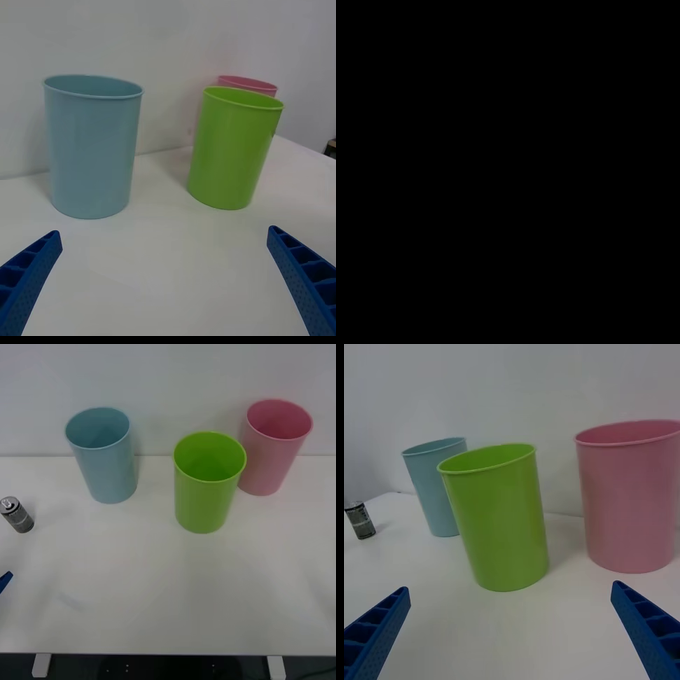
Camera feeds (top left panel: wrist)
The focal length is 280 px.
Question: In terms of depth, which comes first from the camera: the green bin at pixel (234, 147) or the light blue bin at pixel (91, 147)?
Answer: Between the green bin at pixel (234, 147) and the light blue bin at pixel (91, 147), the one closer to the camera is the light blue bin.

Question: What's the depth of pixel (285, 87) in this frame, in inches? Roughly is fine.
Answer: The estimated depth of pixel (285, 87) from the camera is 40 inches.

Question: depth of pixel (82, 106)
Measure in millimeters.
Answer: Pixel (82, 106) lies at roughly 391 millimeters from the camera.

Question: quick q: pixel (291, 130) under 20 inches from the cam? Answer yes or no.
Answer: No.

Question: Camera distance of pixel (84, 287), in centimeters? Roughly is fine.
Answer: The depth of pixel (84, 287) is 37 centimeters.

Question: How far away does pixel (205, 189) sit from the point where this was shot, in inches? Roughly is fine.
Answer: The distance from the camera to pixel (205, 189) is 23 inches.

